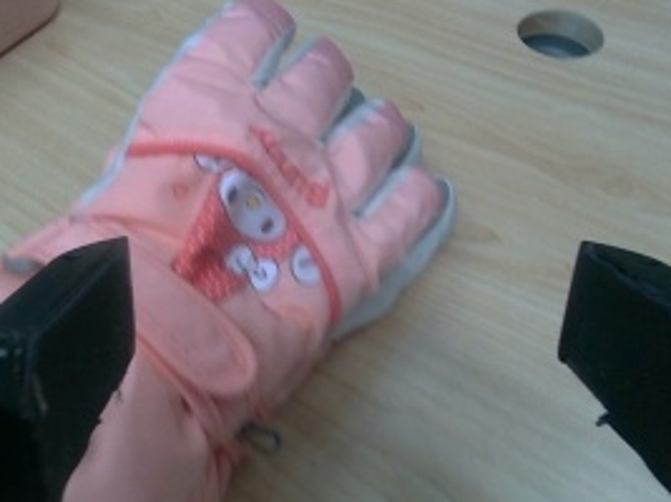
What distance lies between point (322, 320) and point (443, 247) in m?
0.088

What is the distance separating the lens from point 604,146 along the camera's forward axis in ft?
0.939

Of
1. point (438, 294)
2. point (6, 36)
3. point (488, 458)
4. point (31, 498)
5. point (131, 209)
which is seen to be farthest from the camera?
point (6, 36)

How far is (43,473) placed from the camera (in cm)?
6.6

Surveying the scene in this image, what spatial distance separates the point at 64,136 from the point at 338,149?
176mm

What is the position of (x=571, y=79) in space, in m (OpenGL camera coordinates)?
(0.132, 0.097, -0.317)

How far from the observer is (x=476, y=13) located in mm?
354

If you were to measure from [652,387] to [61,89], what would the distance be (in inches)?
13.34

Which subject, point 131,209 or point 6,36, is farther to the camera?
point 6,36

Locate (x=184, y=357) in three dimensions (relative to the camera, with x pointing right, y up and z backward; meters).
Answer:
(-0.042, -0.030, -0.150)

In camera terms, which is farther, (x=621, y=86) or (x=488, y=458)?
(x=621, y=86)

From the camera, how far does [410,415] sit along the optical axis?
20.7 cm

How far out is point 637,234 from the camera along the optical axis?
25.5 centimetres

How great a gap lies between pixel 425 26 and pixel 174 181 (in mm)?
238

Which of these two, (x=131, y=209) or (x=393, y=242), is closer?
(x=131, y=209)

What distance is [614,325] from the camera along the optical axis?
0.084 m

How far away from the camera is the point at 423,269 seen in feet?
0.800

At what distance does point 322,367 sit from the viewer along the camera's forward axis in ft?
0.714

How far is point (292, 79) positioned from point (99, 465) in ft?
0.487

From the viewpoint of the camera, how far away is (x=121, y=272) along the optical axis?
0.296 ft

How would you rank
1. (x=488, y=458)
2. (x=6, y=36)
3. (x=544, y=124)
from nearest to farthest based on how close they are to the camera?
(x=488, y=458) → (x=544, y=124) → (x=6, y=36)

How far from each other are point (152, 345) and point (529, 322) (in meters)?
0.153

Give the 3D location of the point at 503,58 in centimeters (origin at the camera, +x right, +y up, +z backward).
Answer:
(9.8, 11.3, -32.7)
